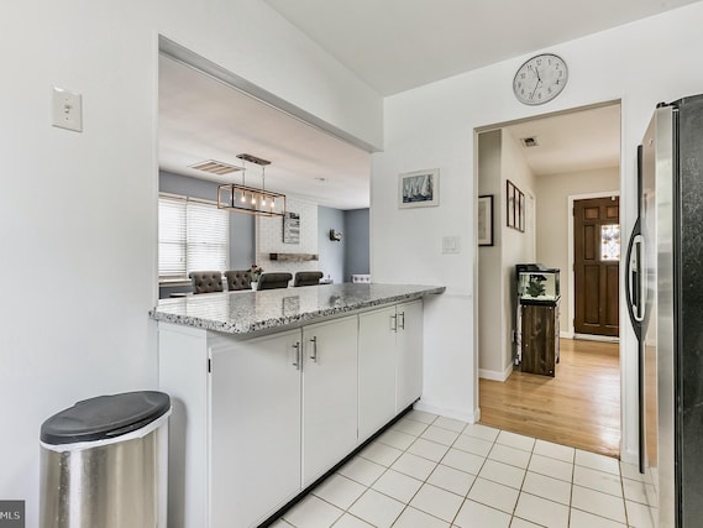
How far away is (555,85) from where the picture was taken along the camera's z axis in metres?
2.34

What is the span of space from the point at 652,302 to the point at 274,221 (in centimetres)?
621

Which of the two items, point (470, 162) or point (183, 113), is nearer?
point (470, 162)

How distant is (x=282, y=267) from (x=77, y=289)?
238 inches

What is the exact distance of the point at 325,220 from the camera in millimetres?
8675

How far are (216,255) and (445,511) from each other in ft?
17.0

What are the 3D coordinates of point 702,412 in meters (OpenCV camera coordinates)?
(1.09, 0.46, 1.19)

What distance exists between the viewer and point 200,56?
1612mm

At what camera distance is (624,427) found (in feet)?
7.06

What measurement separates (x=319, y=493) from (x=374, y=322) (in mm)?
917

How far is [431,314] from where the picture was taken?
2.78m

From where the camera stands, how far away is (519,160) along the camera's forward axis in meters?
4.45

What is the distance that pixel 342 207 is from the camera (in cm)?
892

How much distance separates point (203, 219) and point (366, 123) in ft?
12.7

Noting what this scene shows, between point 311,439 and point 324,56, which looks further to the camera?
point 324,56

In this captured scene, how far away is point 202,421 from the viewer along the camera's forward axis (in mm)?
1247

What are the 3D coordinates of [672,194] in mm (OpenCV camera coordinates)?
(1047, -226, 1246)

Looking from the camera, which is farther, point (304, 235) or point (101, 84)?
point (304, 235)

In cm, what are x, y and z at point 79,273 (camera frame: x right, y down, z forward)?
(-94, 3, 122)

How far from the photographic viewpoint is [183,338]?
1.31 m

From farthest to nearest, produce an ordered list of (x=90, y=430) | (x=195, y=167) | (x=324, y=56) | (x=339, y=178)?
1. (x=339, y=178)
2. (x=195, y=167)
3. (x=324, y=56)
4. (x=90, y=430)

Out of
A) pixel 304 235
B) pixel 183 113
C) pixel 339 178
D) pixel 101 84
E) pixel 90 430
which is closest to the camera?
pixel 90 430

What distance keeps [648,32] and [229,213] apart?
5.49 m
